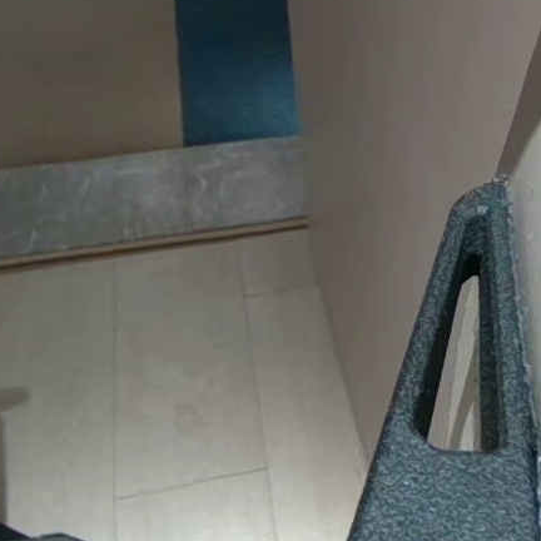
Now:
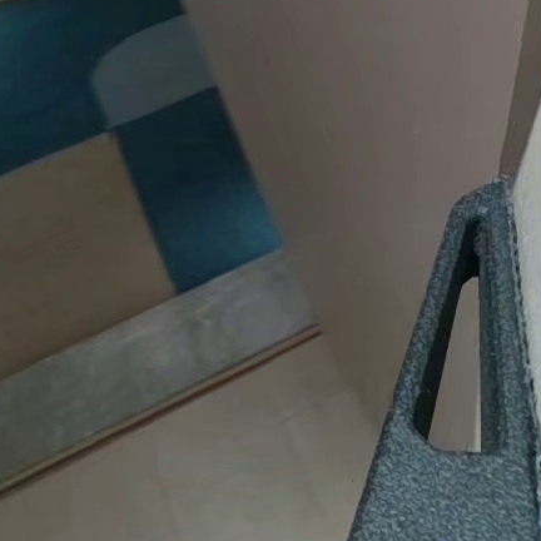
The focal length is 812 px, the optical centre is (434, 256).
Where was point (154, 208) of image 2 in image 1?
[190, 59]
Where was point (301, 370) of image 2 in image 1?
[278, 254]
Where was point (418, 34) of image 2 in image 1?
out of view
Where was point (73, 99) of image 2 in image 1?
out of view
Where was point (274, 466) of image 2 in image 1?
[224, 333]
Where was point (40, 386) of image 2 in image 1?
[30, 188]
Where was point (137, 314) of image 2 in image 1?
[141, 153]
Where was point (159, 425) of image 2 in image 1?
[130, 261]
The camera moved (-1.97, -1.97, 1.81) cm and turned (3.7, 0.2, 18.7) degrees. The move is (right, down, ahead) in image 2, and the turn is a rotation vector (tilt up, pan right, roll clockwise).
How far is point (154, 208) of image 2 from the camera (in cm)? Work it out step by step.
Same point in image 1: (190, 59)
Lens distortion: small
Corrected for the turn = (190, 59) rotated by (-3.7, -0.2, -18.7) degrees = (148, 200)
Parallax in y = 200 - 208 = -8 px, too small to triangulate
Depth ≈ 174.4 cm
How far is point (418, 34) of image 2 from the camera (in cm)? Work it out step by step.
Same point in image 1: out of view, so can't triangulate
Depth ≈ 32.8 cm
